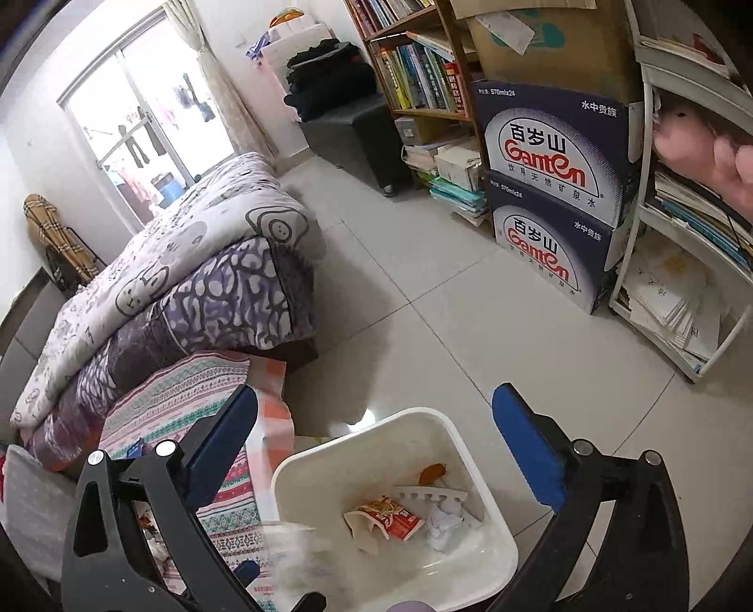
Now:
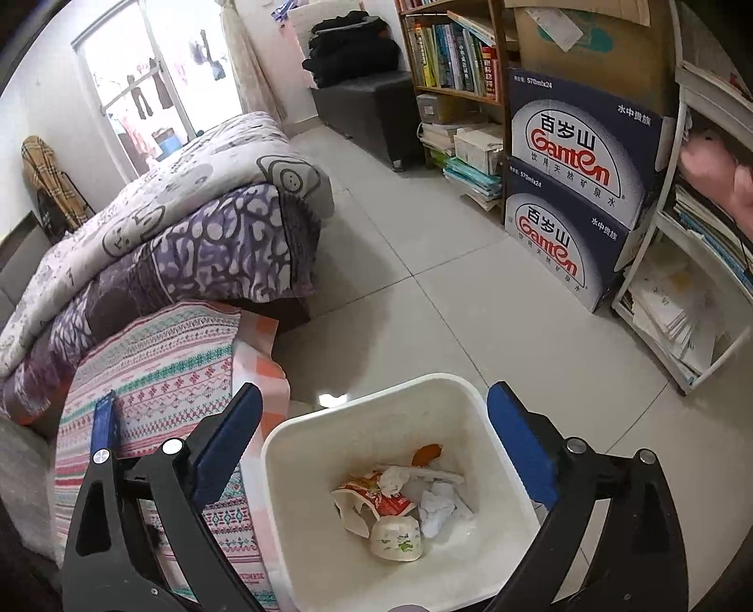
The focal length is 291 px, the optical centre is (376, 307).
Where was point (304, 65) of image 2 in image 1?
[286, 100]
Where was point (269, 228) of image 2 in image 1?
[265, 280]
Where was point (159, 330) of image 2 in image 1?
[178, 382]
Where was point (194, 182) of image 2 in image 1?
[191, 242]
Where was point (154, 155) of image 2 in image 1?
[156, 202]
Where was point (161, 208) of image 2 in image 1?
[165, 269]
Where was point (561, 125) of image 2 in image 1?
[531, 132]
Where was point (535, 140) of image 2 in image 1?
[509, 151]
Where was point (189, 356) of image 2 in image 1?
[206, 404]
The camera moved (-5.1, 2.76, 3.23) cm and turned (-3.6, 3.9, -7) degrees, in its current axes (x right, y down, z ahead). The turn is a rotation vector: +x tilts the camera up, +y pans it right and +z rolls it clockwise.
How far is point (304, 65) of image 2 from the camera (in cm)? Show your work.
Same point in image 1: (286, 100)
Lens distortion: too large to triangulate
Depth by eye ≈ 121.9 cm
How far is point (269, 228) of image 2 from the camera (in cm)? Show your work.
Same point in image 1: (265, 280)
Lens distortion: too large to triangulate
Depth by eye ≈ 47.7 cm
